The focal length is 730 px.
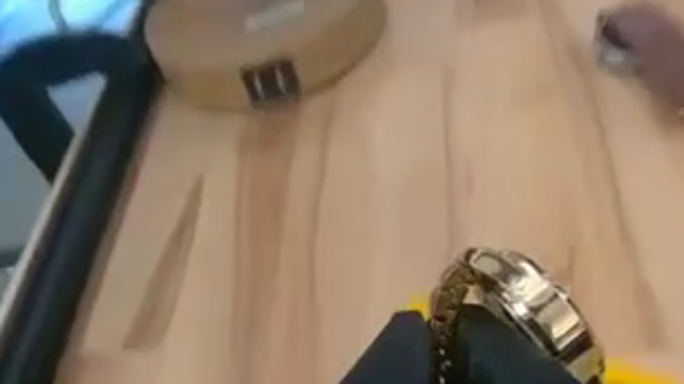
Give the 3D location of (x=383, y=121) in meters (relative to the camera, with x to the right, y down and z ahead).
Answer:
(0.021, -0.036, 0.371)

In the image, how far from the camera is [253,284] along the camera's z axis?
31.9 centimetres

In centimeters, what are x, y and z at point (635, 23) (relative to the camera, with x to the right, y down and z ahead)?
(13.8, -7.9, 33.5)

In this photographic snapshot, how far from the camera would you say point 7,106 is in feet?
1.46

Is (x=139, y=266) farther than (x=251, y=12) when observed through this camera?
No

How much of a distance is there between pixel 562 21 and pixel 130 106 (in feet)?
0.81

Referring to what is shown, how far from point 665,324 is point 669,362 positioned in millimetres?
16

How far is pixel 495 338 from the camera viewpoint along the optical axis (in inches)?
3.60

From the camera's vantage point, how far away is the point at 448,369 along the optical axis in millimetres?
90

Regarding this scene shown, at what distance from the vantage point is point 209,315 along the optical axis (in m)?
0.31

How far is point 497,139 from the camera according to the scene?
0.34 m

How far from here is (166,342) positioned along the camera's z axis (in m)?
0.31

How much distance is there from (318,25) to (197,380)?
0.646 ft

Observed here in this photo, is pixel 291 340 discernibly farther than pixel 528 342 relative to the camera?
Yes

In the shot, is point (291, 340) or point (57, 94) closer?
point (291, 340)

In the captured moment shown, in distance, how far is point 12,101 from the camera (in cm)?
44.4

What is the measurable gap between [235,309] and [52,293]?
0.09 metres
